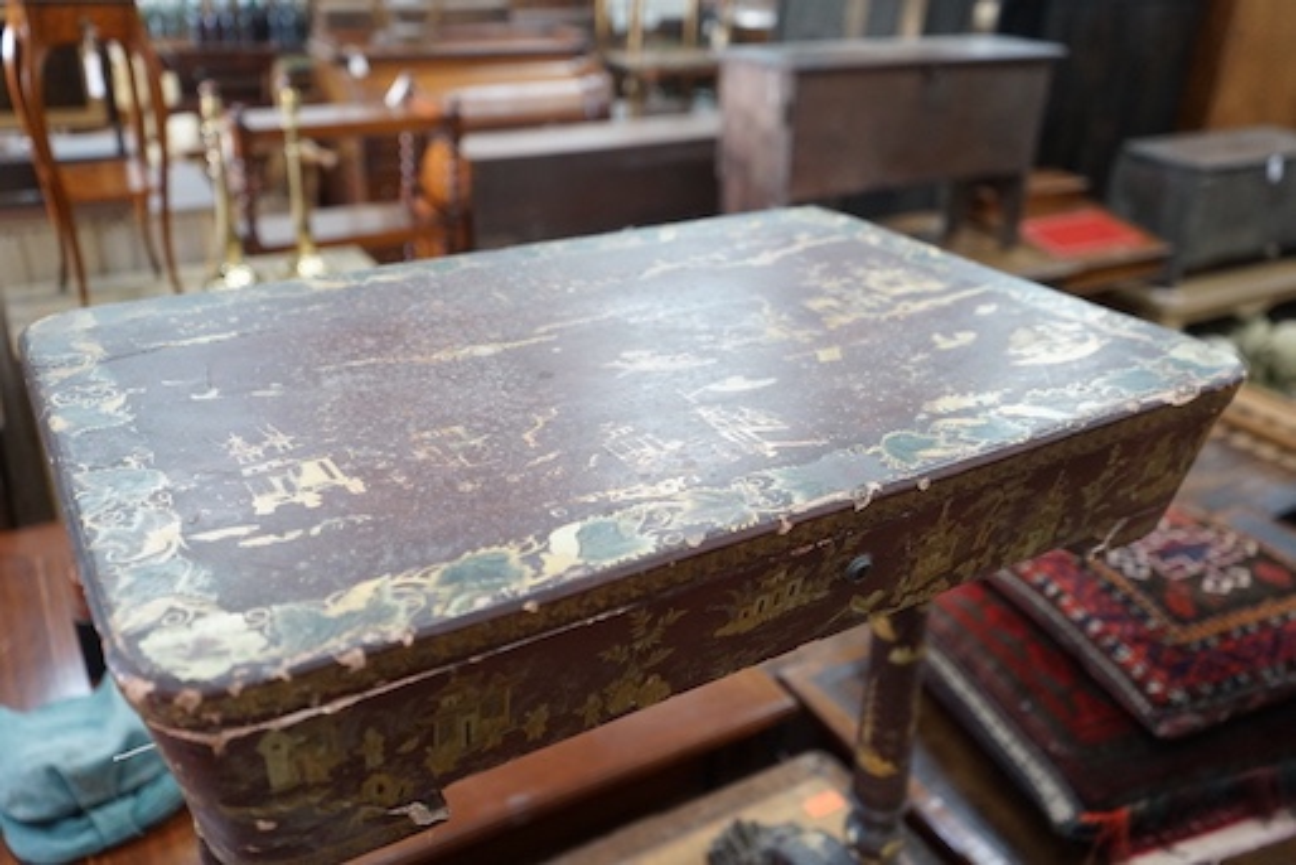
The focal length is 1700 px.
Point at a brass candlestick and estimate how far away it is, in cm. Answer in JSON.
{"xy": [220, 187], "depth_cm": 234.9}
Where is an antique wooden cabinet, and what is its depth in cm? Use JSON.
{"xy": [878, 114], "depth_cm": 289.1}
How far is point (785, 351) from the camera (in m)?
1.705
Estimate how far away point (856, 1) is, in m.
3.493
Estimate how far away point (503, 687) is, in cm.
148.0
